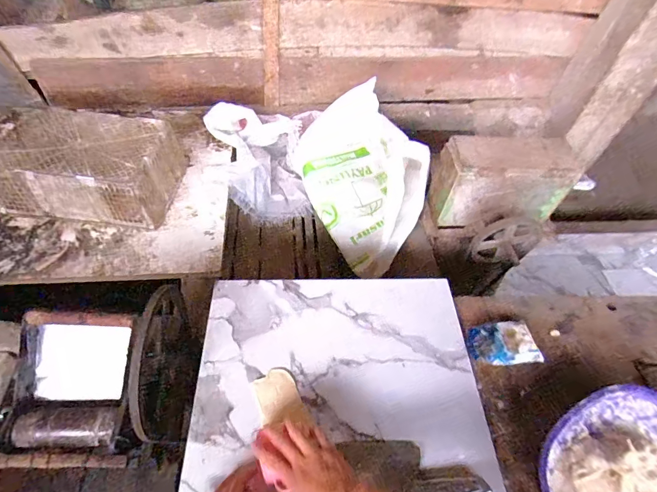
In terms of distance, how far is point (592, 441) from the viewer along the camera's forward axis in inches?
25.14

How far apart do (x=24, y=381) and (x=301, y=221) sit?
0.951m

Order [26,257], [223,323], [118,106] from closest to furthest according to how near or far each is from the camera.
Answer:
1. [223,323]
2. [26,257]
3. [118,106]

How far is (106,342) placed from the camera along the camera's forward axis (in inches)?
40.64

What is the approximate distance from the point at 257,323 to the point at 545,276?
1.759 meters

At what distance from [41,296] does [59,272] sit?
7.2 cm

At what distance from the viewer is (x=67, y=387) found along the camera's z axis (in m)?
0.904

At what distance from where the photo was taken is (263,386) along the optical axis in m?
0.663

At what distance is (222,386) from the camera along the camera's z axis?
2.164 feet

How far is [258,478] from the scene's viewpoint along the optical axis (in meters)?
0.533

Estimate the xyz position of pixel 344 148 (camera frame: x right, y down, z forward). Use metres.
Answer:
(0.064, -0.385, 1.487)

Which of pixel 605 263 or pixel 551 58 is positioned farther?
pixel 605 263

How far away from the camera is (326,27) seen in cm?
143.2

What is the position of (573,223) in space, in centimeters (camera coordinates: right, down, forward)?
(141.7, -13.1, 218.8)

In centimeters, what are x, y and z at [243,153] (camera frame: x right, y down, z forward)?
(-30.3, -32.9, 134.5)

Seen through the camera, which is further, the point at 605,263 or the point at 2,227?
the point at 605,263

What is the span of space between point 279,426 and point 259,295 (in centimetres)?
28.2

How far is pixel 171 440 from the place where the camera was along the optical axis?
31.26 inches

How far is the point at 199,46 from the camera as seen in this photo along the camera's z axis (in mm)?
1387

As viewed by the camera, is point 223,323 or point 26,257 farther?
point 26,257

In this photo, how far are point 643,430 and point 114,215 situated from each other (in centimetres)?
133.1

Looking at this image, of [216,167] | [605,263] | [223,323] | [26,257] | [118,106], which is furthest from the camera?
[605,263]

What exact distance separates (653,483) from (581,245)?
1.556 metres
